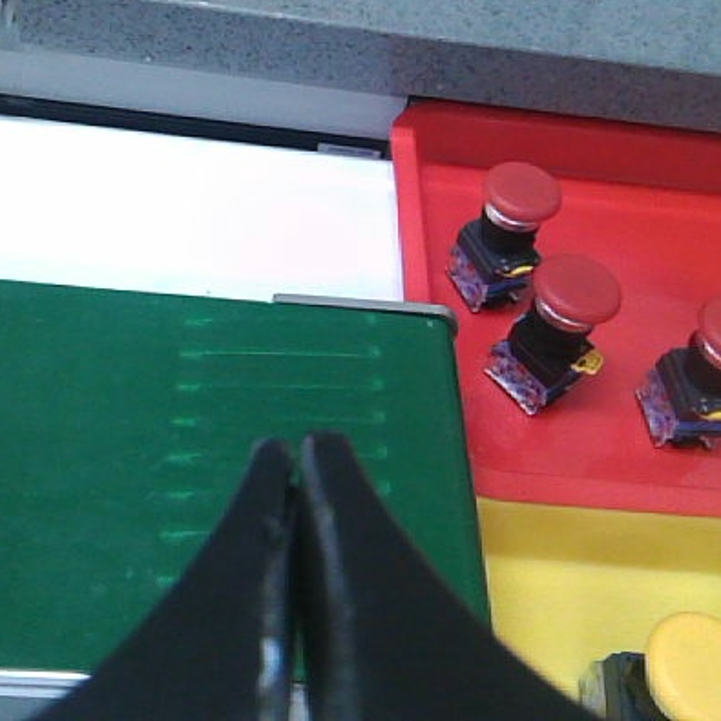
- TCP approach offset of the yellow tray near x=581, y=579 (centimeters): 21.1
- the yellow button near x=707, y=676 vertical misalignment, end effector frame (centimeters; positive means down): 14.9
- remaining gripper advance to the yellow button near x=707, y=676 (centimeters): 12.3
- the yellow button near x=707, y=676 lateral position vs fingertips (centimeters; count right as positive): 12.5
- the yellow tray left/right from fingers (centimeters; positive means right): 11.6
- the yellow tray offset above or below gripper aim (wrist camera) (centimeters; count down as positive): 18.6
